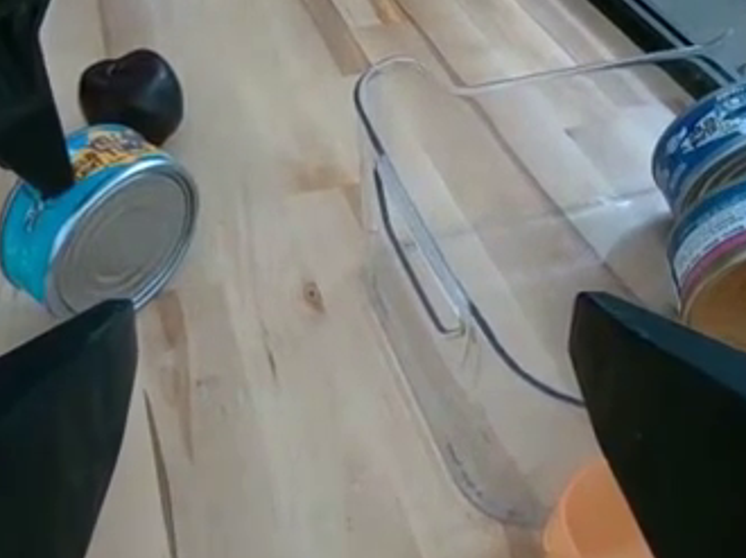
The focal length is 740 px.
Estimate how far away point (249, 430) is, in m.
0.301
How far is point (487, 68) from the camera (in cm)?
48.2
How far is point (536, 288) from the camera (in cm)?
35.4
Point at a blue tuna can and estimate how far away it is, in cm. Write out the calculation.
Location: (91, 242)
Edges: (44, 301), (155, 147)
Size in the image = √((155 - 44)² + (301 - 147)²) = 190 px
Actual size ≈ 7.5 cm
Distance from the camera = focal length · actual size / size in the image = 740 · 7.5 / 190 = 29.2 cm
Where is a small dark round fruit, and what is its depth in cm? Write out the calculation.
Location: (132, 96)
Edges: (84, 75), (182, 108)
Size in the image = √((182 - 84)² + (108 - 75)²) = 103 px
Actual size ≈ 5.5 cm
Distance from the camera = focal length · actual size / size in the image = 740 · 5.5 / 103 = 39.5 cm
